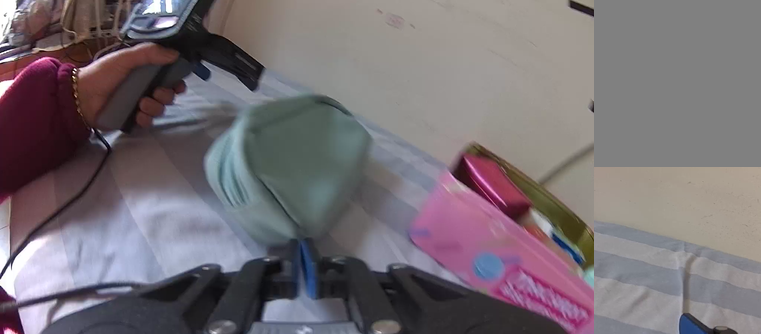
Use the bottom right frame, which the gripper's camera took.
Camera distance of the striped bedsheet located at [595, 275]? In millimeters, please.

247 mm

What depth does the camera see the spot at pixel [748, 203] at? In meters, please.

0.381 m

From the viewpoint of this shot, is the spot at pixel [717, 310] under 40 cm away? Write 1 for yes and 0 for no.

1

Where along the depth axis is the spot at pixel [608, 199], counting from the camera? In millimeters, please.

392 mm

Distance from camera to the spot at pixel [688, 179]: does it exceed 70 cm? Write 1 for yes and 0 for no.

0

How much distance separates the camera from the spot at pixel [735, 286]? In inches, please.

12.0 in

